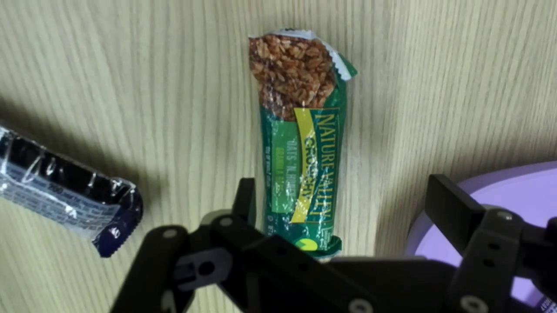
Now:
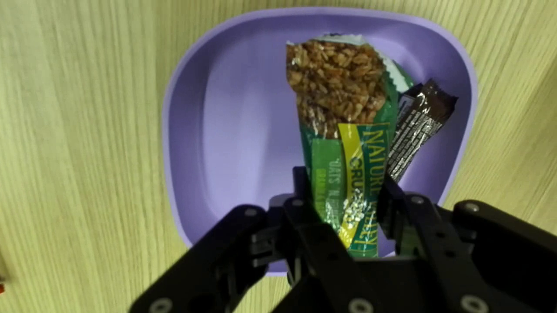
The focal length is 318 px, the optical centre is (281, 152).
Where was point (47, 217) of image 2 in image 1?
out of view
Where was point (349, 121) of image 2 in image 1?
moved
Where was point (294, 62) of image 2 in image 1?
moved
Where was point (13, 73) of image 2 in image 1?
hidden
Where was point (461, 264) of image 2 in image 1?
on the gripper
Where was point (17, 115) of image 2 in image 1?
hidden
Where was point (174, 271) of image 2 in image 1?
on the gripper
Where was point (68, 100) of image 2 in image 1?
hidden
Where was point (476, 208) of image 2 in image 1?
on the gripper
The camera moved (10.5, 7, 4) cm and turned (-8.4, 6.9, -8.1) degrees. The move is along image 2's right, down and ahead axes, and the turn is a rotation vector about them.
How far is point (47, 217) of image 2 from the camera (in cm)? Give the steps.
Match in image 1: out of view, so can't triangulate
Estimated depth ≈ 22.2 cm
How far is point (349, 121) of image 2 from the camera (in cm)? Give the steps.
Match in image 1: it moved, so can't triangulate
Estimated depth ≈ 13.4 cm
